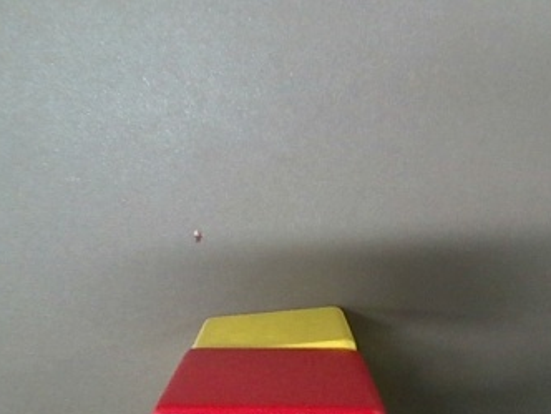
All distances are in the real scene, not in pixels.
[INFO] distance from point (20, 172) to point (121, 303): 5.9 centimetres
[INFO] point (185, 54) distance from point (221, 231): 6.3 centimetres
[INFO] point (20, 172) observed depth: 23.3 centimetres
[INFO] depth reading for point (455, 381): 23.4 centimetres
[INFO] distance between point (455, 381) and point (404, 178): 7.8 centimetres
[INFO] point (156, 108) depth value: 23.1 centimetres
[INFO] point (404, 178) camera distance: 23.1 centimetres
[INFO] point (185, 54) camera depth: 23.0 centimetres
